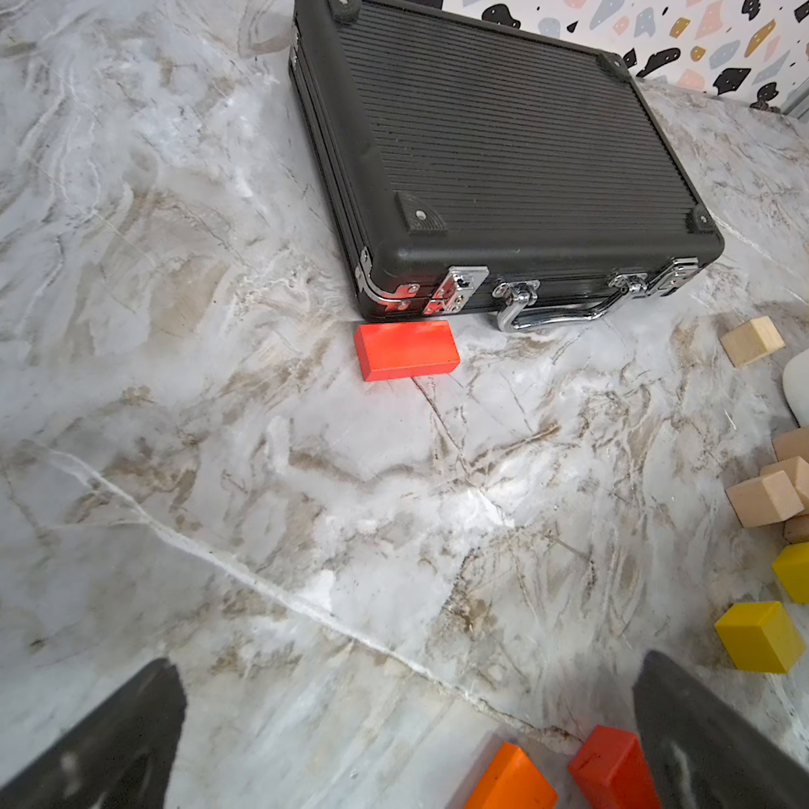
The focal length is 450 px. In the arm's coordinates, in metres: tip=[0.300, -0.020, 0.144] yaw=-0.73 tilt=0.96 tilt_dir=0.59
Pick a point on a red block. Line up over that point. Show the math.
Red block: pixel (607, 768)
Where the gripper would land: (309, 664)
Error right in the image ≈ 0.142 m
Error up in the image ≈ -0.042 m
Image right, in the arm's axes = (cos(yaw), sin(yaw)) = (cos(-0.73), sin(-0.73)) = (0.745, -0.667)
Image up, in the arm's axes = (-sin(yaw), cos(yaw)) = (0.667, 0.745)
Move = error right × image right + error up × image up = 0.142 × (0.745, -0.667) + (-0.042) × (0.667, 0.745) = (0.078, -0.126) m
Goal = tip + move = (0.300, -0.020) + (0.078, -0.126) = (0.378, -0.146) m
Length of the move = √(0.078² + (-0.126)²) = 0.148 m
Lined up already (within 0.02 m)? 0.148 ≥ 0.02, so no
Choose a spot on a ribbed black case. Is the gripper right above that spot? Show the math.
Ribbed black case: pixel (503, 172)
Where the gripper would land: (309, 664)
Error right in the image ≈ 0.086 m
Error up in the image ≈ 0.261 m
Image right, in the arm's axes = (cos(yaw), sin(yaw)) = (cos(-0.73), sin(-0.73)) = (0.745, -0.667)
Image up, in the arm's axes = (-sin(yaw), cos(yaw)) = (0.667, 0.745)
Move = error right × image right + error up × image up = 0.086 × (0.745, -0.667) + 0.261 × (0.667, 0.745) = (0.238, 0.137) m
Goal = tip + move = (0.300, -0.020) + (0.238, 0.137) = (0.538, 0.117) m
Length of the move = √(0.238² + 0.137²) = 0.275 m
Lined up (within 0.02 m)? 0.275 ≥ 0.02, so no
